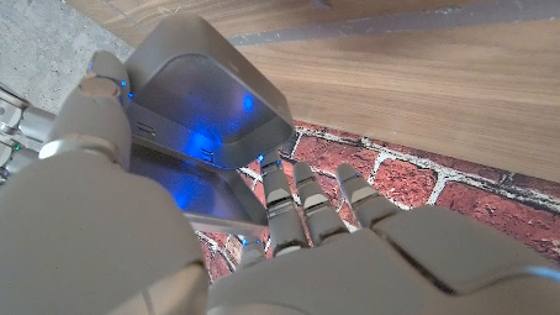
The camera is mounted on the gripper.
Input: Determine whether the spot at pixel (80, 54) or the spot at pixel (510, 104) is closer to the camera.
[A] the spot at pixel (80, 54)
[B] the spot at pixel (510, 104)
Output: [B] the spot at pixel (510, 104)
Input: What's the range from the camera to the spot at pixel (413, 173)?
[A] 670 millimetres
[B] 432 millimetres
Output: [B] 432 millimetres
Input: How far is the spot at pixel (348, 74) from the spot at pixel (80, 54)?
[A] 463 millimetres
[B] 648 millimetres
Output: [B] 648 millimetres
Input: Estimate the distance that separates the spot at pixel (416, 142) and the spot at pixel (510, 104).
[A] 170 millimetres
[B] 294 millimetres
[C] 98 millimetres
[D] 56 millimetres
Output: [A] 170 millimetres
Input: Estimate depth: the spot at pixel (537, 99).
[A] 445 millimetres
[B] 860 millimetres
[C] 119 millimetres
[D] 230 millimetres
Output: [D] 230 millimetres
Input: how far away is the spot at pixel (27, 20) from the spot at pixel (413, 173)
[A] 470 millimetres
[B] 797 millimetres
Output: [B] 797 millimetres
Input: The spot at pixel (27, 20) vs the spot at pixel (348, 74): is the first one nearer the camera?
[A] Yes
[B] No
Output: [B] No
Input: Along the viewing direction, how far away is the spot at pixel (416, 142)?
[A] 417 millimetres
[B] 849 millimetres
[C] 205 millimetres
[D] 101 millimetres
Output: [A] 417 millimetres
